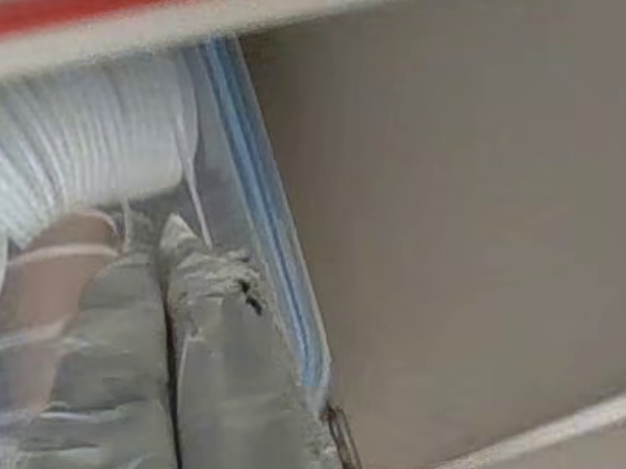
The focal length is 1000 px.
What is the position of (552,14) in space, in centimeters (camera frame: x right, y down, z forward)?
(5.7, -5.4, 27.2)

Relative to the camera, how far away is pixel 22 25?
0.695ft

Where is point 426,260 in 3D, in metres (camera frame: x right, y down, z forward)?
(0.037, 0.010, 0.367)

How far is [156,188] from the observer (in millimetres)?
491

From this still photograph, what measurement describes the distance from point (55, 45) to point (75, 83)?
231 mm

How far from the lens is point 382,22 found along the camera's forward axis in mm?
358

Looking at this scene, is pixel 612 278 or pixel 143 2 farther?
pixel 612 278

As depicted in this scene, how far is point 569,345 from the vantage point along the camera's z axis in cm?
29.7

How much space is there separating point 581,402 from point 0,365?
0.236 meters

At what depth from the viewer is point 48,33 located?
0.213 metres

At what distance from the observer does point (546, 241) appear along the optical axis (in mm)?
297

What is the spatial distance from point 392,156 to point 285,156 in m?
0.109

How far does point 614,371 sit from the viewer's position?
280mm

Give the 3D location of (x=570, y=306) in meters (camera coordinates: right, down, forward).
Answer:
(0.068, 0.020, 0.293)

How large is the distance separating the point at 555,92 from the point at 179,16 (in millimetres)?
103

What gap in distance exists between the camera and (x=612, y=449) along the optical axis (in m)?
0.290

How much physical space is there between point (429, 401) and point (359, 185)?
0.087 metres

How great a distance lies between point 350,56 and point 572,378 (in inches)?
5.87

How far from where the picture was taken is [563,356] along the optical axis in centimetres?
30.2
